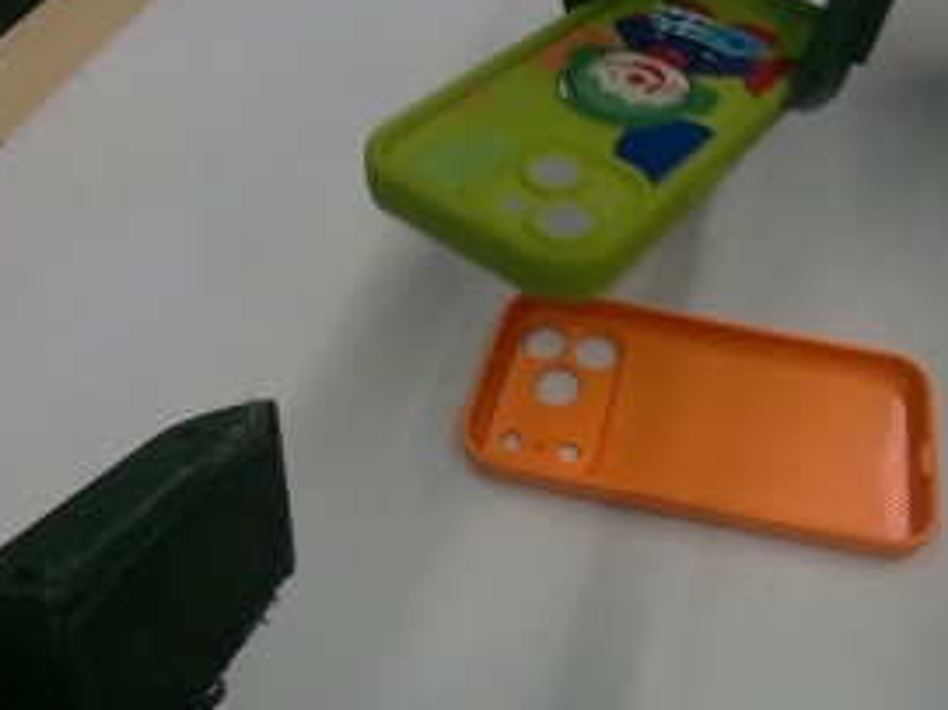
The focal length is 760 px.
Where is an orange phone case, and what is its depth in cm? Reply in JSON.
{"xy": [732, 424], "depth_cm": 26.1}
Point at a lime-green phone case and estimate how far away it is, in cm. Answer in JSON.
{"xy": [557, 155], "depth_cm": 19.2}
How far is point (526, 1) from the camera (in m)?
0.429
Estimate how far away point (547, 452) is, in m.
0.254
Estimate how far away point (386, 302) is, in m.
0.296
